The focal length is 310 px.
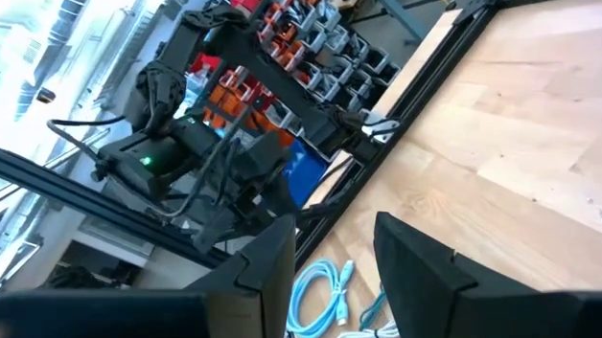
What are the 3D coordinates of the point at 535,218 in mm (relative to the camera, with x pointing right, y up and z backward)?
(263, -56, -342)

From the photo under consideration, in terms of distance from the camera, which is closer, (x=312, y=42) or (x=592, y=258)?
(x=592, y=258)

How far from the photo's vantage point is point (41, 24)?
3.285 m

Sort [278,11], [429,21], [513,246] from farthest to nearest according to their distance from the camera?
1. [429,21]
2. [278,11]
3. [513,246]

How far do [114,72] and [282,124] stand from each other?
134.49 inches

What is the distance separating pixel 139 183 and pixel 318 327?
375 mm

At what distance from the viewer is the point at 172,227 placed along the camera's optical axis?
0.594m

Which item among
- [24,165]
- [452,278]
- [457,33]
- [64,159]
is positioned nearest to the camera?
[452,278]

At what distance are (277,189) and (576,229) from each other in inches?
12.73

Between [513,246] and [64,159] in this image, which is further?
[64,159]

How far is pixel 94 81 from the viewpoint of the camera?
162.04 inches

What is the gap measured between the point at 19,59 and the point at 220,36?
4.059 meters

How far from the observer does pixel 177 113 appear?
16.07 inches

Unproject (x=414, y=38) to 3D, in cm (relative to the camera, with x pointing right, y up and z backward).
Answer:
(92.9, 106.7, -253.2)

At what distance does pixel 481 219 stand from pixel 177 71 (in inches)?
17.49

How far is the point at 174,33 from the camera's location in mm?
445

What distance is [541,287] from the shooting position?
305 mm

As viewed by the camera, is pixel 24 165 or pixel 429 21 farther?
pixel 429 21

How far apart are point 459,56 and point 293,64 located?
1.663m

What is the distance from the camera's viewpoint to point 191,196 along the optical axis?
1.139 ft

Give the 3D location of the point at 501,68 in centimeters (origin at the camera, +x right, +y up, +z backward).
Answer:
(32.9, 16.5, -50.4)

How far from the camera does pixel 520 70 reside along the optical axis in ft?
1.538

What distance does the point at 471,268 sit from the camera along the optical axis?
6.5 centimetres
